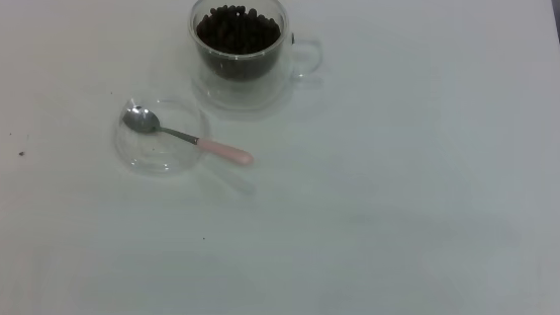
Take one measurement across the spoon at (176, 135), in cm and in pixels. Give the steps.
Physical size ~ 12.4 cm
Opposite edges: (124, 113), (244, 164)
Size in pixels = sqrt((244 - 124)**2 + (164 - 113)**2) = 130 px
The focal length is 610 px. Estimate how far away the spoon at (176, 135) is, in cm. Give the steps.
Depth = focal length * physical size / size in pixels = 610 * 12.4 / 130 = 58.2 cm
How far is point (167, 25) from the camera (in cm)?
63.6
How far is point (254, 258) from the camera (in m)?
0.515
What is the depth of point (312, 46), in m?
0.634
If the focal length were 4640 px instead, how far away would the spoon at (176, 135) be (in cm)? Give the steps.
Depth = focal length * physical size / size in pixels = 4640 * 12.4 / 130 = 442.6 cm
